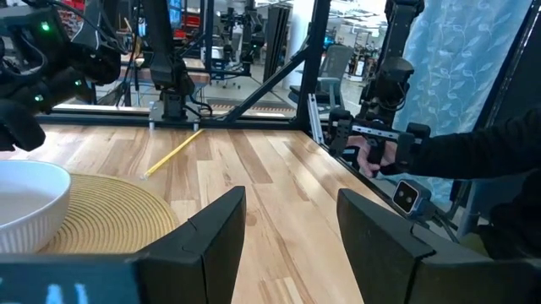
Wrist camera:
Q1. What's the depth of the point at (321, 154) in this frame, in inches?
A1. 25.1 in

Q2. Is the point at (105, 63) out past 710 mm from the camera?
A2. no

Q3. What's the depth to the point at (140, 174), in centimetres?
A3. 46.6 cm

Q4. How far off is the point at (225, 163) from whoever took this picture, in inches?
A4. 21.3 in

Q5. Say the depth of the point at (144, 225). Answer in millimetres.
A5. 349 mm

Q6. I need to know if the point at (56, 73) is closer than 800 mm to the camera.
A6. yes

